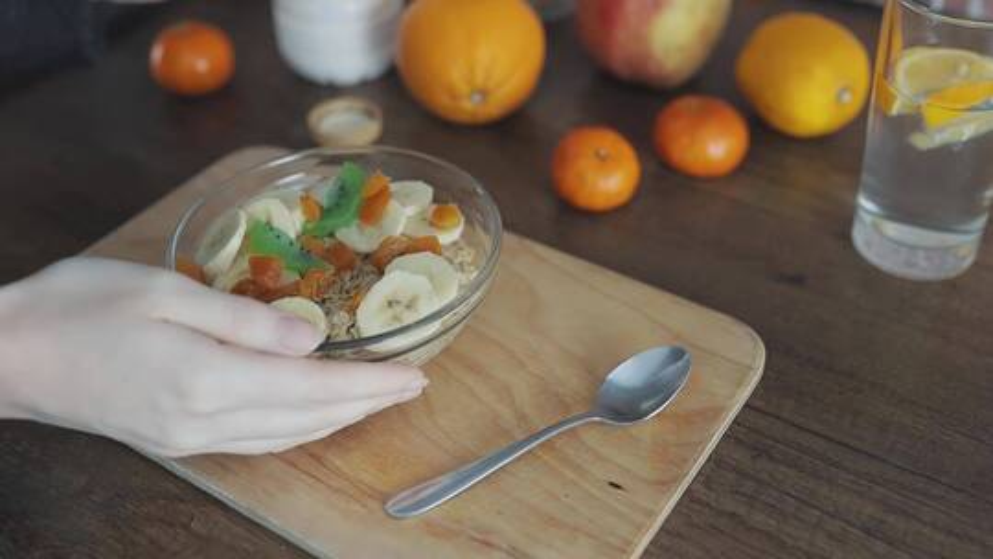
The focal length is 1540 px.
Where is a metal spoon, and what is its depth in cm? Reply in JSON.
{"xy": [611, 405], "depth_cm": 66.1}
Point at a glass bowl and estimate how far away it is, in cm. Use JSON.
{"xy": [394, 168], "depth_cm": 75.3}
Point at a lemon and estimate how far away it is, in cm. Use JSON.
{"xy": [804, 74], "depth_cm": 80.1}
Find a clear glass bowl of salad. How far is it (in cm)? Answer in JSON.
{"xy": [350, 247], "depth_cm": 69.6}
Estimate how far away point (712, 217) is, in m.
0.779
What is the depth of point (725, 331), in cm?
69.4
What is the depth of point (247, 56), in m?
0.931
